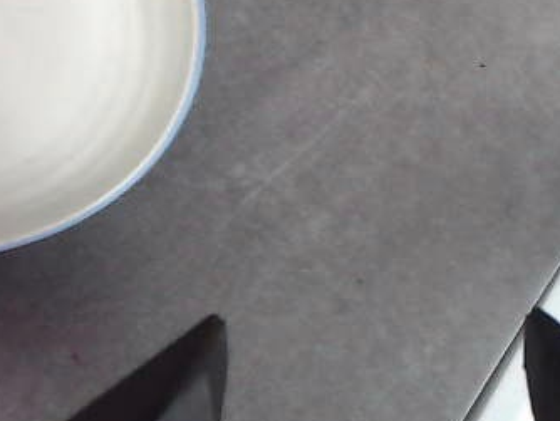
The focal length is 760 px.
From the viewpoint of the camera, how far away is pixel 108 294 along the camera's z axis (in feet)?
1.04

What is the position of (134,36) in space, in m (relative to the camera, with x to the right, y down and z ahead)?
(-0.058, -0.070, 0.310)

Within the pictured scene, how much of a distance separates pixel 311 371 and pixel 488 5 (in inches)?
9.98

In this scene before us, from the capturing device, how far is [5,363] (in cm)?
29.8

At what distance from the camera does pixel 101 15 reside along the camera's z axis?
1.022ft

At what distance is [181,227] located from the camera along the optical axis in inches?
13.29

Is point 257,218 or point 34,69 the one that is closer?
point 34,69

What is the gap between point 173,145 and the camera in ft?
1.14

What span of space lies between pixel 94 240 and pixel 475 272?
0.614 feet

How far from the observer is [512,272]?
0.40 metres

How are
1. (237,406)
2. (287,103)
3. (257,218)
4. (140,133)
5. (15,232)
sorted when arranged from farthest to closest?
(287,103) → (257,218) → (237,406) → (140,133) → (15,232)

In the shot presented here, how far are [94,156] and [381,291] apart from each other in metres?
0.15

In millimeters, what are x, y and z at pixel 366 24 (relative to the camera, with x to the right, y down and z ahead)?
(47, -102, 410)

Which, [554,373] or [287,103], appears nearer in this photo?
[554,373]

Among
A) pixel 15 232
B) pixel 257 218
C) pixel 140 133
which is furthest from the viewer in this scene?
pixel 257 218

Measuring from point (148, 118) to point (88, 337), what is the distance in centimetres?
8.8

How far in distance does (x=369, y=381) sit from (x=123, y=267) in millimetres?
119

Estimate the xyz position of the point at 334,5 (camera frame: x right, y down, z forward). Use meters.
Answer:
(0.029, -0.111, 0.406)

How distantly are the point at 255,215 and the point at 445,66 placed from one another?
15.2 cm

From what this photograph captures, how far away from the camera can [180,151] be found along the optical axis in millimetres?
348

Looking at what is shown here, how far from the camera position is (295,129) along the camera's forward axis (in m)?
0.37

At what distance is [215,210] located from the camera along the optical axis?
345 millimetres

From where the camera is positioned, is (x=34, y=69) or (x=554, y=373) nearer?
(x=554, y=373)
